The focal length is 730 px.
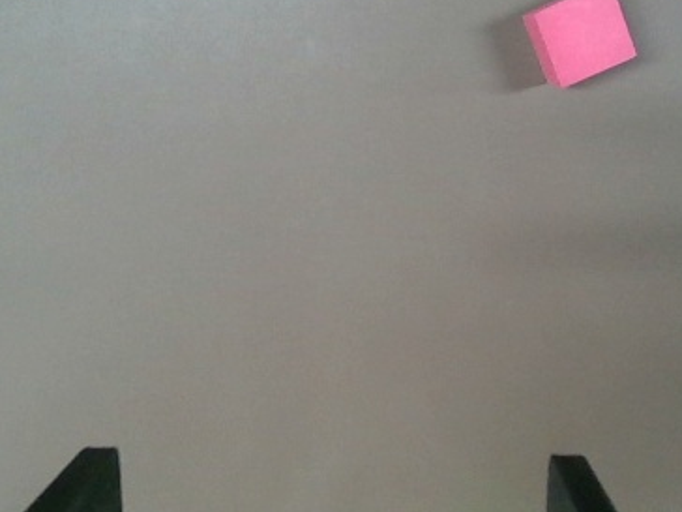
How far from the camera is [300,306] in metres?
0.67

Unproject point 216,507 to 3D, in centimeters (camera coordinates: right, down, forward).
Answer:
(-12.3, 24.9, 74.3)

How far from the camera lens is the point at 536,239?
2.047 ft

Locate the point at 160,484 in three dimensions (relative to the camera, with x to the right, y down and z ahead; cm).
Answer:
(-17.9, 22.6, 74.2)

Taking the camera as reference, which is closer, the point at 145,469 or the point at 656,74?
the point at 656,74

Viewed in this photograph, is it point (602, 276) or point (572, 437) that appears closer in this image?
point (602, 276)

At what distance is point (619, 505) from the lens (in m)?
0.69

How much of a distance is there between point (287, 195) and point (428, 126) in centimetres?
13.6

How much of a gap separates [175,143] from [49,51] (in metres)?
0.13

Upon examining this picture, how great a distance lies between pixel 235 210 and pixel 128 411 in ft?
0.76

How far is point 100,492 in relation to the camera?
146 millimetres

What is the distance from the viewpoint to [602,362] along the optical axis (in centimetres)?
65.1

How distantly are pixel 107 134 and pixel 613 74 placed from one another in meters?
0.43

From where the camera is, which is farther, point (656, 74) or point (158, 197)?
point (158, 197)

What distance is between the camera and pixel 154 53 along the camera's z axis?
613 mm

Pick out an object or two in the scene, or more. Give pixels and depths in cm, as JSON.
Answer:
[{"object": "red cube", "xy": [579, 36], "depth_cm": 51.4}]

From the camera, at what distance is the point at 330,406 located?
27.35 inches

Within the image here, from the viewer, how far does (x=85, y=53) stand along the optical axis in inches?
24.41
